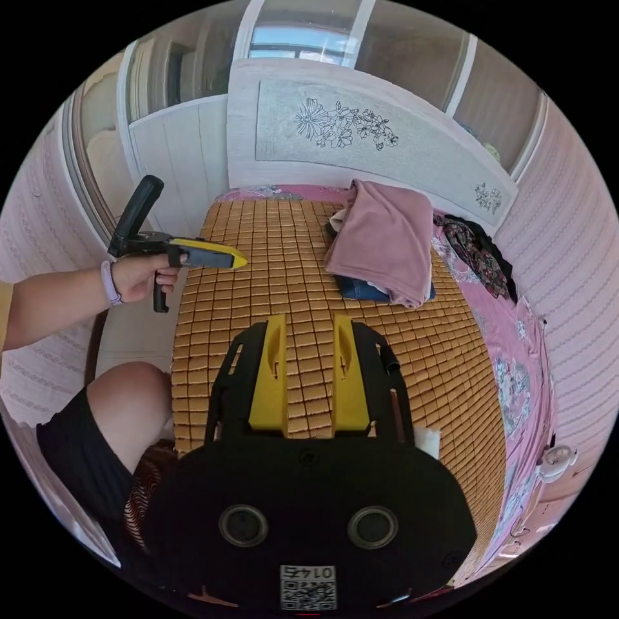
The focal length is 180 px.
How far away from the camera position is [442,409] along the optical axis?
30.5 centimetres

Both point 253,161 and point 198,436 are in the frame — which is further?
point 253,161

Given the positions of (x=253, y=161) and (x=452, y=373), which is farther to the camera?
(x=253, y=161)

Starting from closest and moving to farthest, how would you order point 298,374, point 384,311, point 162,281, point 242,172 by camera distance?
point 162,281 < point 298,374 < point 384,311 < point 242,172

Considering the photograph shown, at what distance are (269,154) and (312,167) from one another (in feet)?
0.55

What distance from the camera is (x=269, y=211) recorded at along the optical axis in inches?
19.81

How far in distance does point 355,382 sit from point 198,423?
0.29 metres

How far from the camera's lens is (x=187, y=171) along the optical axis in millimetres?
561

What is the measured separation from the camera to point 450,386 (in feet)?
1.09

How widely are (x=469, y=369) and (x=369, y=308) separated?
13.13 inches

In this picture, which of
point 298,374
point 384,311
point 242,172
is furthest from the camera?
point 242,172

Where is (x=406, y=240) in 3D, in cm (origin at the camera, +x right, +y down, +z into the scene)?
(21.4, -16.7, 35.4)

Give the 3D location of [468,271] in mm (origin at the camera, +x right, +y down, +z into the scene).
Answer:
(662, -188, 579)

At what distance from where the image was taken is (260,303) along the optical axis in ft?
1.15

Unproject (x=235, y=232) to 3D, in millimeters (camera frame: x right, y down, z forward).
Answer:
(-202, -225, 438)

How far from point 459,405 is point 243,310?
53.2 centimetres

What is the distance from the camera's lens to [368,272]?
0.34 meters

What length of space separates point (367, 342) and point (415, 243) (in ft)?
1.25

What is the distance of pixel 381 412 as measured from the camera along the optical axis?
61 mm

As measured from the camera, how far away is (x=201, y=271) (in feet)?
1.20

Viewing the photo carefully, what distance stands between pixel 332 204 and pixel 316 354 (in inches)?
20.98

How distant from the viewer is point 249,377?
0.07 m

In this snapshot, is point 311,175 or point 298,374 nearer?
point 298,374
